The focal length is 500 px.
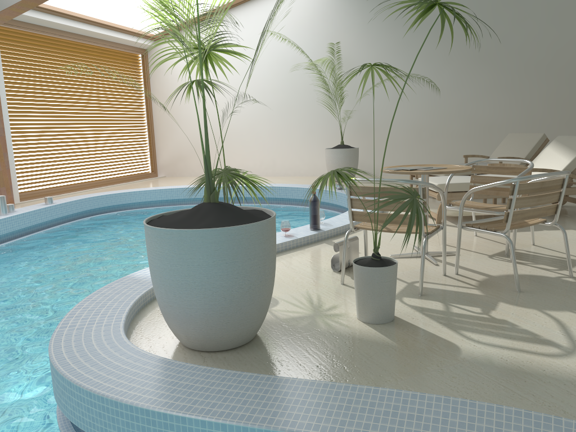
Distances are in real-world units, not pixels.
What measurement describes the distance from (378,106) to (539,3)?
132 inches

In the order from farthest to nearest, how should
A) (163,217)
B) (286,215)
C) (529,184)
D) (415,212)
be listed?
(286,215), (529,184), (163,217), (415,212)

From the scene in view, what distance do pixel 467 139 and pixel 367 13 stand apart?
322cm

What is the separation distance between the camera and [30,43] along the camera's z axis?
8870 millimetres

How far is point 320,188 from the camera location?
107 inches

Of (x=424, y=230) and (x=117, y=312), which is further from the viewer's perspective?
(x=424, y=230)

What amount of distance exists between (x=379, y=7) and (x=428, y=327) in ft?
28.6

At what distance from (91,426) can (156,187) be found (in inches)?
294

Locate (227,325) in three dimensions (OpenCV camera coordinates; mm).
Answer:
(-285, 519, 2353)

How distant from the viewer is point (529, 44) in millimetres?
9153

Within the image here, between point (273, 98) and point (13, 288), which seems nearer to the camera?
point (13, 288)

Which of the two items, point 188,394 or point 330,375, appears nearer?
point 188,394

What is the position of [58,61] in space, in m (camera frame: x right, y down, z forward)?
(-4.39, -2.96, 9.53)

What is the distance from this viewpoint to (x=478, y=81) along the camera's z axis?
31.3ft

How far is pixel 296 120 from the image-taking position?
35.6ft

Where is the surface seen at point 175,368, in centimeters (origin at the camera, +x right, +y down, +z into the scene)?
(-48, 65, 212)

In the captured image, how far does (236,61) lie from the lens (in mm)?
11073

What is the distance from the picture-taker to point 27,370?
2894mm

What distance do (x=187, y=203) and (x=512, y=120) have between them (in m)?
6.32

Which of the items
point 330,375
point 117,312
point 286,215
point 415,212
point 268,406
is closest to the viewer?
point 268,406

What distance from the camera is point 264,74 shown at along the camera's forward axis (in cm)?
1092

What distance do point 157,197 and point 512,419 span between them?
7.97m

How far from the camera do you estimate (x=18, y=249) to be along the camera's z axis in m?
6.04
